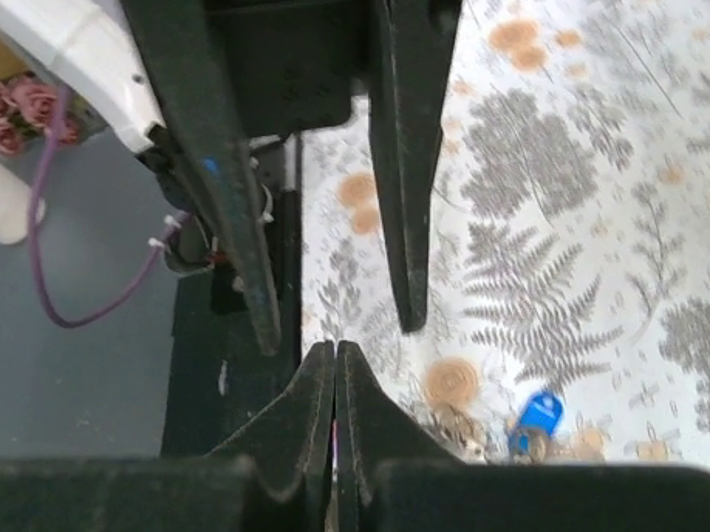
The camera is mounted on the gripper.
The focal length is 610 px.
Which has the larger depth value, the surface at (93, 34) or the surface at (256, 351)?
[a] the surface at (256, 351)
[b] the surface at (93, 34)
[a] the surface at (256, 351)
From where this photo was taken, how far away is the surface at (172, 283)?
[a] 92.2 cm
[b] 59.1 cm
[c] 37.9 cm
[b] 59.1 cm
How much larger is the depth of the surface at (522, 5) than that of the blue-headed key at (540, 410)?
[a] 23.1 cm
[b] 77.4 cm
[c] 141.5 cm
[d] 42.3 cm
[a] 23.1 cm
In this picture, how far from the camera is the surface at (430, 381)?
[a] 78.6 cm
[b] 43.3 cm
[b] 43.3 cm
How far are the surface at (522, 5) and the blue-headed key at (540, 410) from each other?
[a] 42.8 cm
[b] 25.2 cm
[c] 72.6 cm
[a] 42.8 cm
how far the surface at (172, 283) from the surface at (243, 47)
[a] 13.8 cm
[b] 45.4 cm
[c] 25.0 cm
[b] 45.4 cm
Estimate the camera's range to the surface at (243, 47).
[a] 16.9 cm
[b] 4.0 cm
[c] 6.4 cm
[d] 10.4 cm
[a] 16.9 cm
